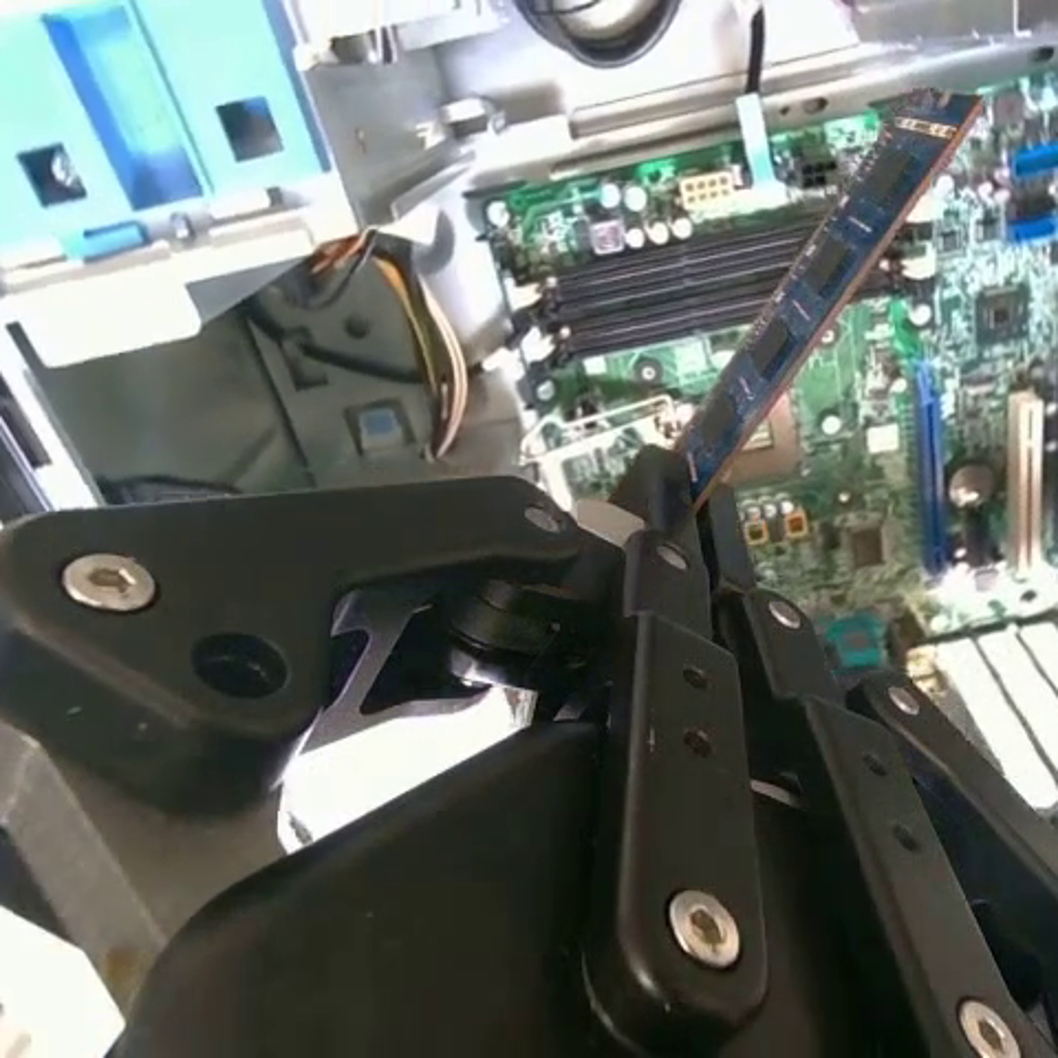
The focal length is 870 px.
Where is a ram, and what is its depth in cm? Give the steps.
Location: (825, 278)
Edge pixels: (688, 464), (952, 92)
Size in pixels = √((952 - 688)² + (464 - 92)²) = 456 px
Real size ≈ 7.2 cm
Distance from the camera = focal length × real size / size in pixels = 870 × 7.2 / 456 = 13.7 cm
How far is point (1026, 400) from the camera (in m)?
0.363
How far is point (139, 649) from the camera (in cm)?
6.5
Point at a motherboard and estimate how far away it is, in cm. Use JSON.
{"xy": [981, 307], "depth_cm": 35.3}
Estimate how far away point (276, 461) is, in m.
0.359
